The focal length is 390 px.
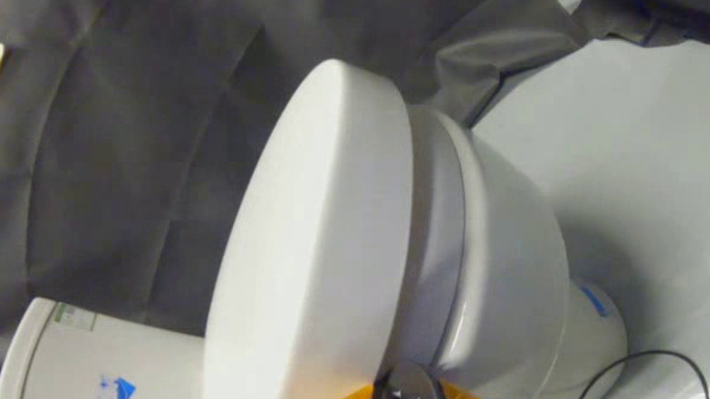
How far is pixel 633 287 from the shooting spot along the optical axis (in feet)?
1.333

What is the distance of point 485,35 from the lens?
0.859 metres

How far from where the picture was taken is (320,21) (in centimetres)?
83.3

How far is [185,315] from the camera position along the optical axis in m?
1.070

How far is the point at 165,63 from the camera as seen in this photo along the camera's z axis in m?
0.775

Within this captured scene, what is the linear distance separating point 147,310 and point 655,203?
4.165 ft

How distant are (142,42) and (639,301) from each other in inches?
43.30

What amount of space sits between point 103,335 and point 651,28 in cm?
114.9

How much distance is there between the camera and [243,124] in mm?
920

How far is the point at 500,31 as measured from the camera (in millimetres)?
842

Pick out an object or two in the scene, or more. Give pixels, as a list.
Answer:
- toilet lid [310, 266]

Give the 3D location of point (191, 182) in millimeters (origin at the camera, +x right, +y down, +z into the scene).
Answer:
(-421, -59, 931)

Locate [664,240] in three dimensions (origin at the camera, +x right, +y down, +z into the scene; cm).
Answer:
(41.3, 5.4, 39.5)

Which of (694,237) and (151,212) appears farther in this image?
(151,212)

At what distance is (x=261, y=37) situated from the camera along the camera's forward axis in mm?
832

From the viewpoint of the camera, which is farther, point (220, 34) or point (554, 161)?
point (220, 34)

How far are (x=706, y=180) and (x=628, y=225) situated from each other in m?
0.149
